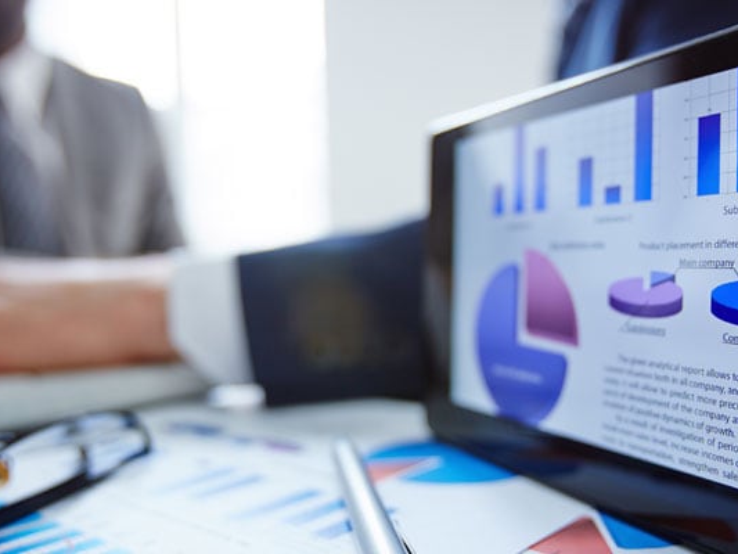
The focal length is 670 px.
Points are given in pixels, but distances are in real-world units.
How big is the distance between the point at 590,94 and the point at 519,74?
1124 millimetres

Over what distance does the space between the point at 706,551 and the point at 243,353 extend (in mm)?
318

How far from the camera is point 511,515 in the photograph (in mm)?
272

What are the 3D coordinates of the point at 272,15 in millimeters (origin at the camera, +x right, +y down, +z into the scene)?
(-301, -804, 2048)

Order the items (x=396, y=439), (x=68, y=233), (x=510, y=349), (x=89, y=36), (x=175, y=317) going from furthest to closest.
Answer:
1. (x=89, y=36)
2. (x=68, y=233)
3. (x=175, y=317)
4. (x=396, y=439)
5. (x=510, y=349)

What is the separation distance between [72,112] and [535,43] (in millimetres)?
934

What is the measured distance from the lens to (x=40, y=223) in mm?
1114

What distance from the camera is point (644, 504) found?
25cm

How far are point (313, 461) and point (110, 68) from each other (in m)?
2.18

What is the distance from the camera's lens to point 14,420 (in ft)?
1.37

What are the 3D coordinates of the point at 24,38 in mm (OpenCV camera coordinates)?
(-601, -416, 1125)

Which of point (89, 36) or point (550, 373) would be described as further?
point (89, 36)

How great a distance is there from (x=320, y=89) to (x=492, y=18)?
0.52 m

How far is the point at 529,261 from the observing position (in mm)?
306

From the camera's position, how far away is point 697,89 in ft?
0.76

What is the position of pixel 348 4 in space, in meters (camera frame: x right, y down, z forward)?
(-0.05, -0.65, 1.60)

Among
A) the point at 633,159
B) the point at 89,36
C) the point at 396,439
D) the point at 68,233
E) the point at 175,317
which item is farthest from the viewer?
the point at 89,36

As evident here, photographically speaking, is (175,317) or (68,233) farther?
(68,233)

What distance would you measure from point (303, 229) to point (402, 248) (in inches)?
64.8

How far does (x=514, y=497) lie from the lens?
29 centimetres

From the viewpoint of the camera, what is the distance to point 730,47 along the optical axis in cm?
22

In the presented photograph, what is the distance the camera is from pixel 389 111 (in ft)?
5.24

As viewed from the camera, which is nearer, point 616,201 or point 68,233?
point 616,201
